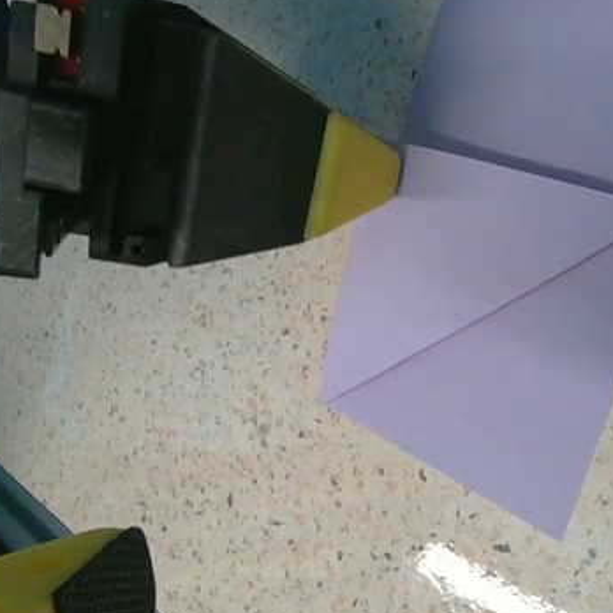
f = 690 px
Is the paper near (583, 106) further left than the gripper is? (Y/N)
N
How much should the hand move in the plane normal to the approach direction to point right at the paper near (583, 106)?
right by 5.1 cm, up by 3.6 cm
